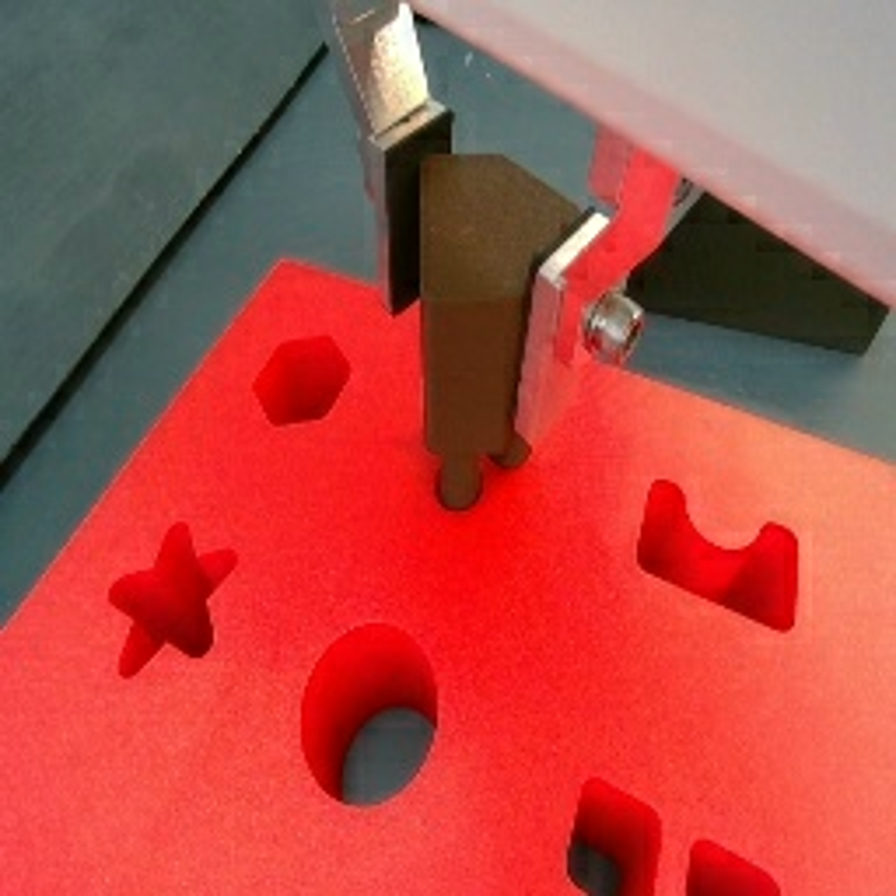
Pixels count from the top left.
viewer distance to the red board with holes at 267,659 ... 146 mm
